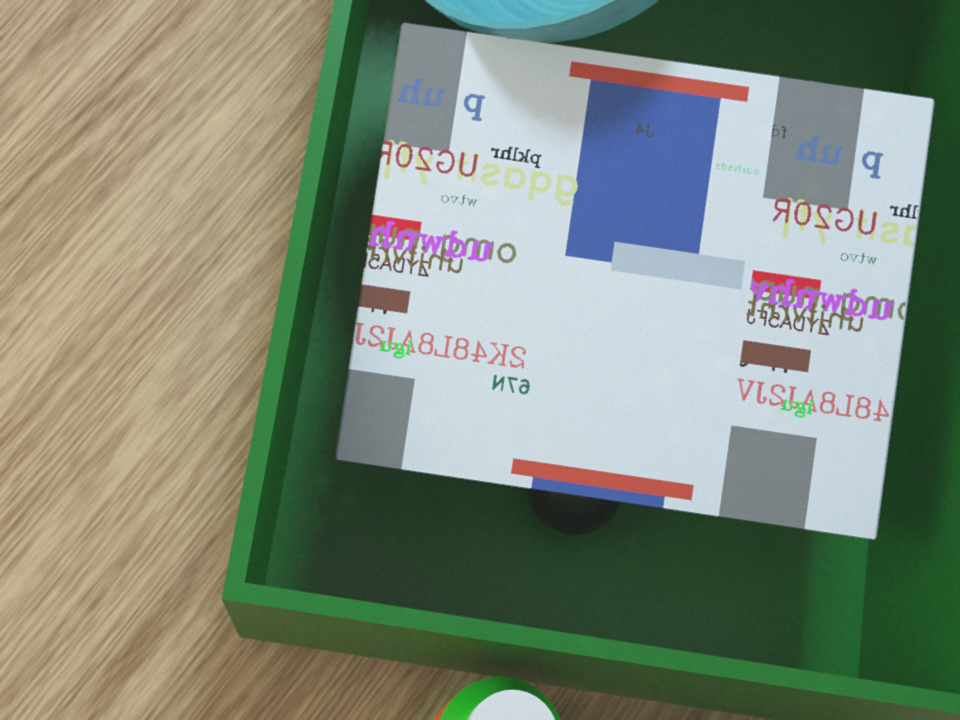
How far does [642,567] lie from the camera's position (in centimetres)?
67.3

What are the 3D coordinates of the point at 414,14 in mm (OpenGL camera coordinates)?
(-30, 156, -732)

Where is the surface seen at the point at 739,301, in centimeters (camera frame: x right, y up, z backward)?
(9.4, 2.1, -58.9)

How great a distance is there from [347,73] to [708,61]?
18.3 cm

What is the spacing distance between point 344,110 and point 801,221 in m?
0.197

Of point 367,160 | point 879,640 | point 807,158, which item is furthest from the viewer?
point 367,160

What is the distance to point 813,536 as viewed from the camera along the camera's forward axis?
0.684m

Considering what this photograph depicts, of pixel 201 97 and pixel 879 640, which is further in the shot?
pixel 201 97

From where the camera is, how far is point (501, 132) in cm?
59.3

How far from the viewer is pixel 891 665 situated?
631mm

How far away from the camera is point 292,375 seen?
0.614m

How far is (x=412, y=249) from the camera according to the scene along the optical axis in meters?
0.591

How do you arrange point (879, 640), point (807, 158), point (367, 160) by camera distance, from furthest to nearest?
point (367, 160)
point (879, 640)
point (807, 158)

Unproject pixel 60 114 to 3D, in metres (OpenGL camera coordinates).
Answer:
(-0.183, 0.107, -0.707)

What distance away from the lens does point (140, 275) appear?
2.266 ft

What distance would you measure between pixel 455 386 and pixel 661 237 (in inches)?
3.64

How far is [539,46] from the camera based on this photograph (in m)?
0.595

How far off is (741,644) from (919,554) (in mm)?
89

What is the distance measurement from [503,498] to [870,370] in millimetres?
168

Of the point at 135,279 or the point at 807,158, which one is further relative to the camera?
the point at 135,279

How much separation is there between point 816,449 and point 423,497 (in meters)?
0.171

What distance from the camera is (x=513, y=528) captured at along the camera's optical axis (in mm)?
673
